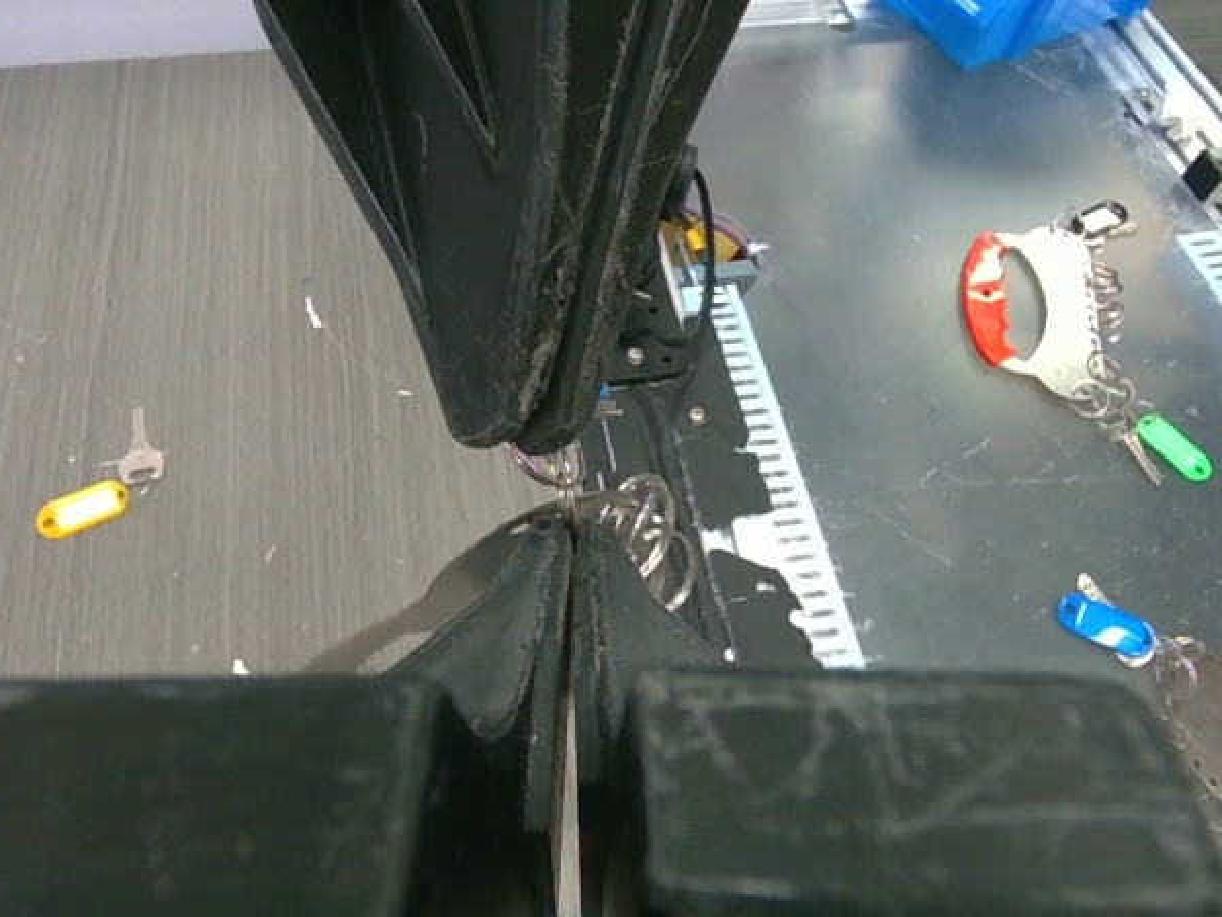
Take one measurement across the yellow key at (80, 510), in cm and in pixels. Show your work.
Actual size ≈ 5.0 cm
Opposite edges: (38, 527), (128, 492)
Apparent size = sqrt((128 - 38)^2 + (527 - 492)^2) = 97 px
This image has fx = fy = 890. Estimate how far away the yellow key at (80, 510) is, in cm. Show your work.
Depth = focal length * actual size / apparent size = 890 * 5.0 / 97 = 45.9 cm
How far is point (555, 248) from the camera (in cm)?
10.7
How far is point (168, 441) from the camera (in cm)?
51.7
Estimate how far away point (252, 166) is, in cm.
64.2
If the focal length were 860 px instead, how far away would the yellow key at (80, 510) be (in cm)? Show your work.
Depth = focal length * actual size / apparent size = 860 * 5.0 / 97 = 44.3 cm
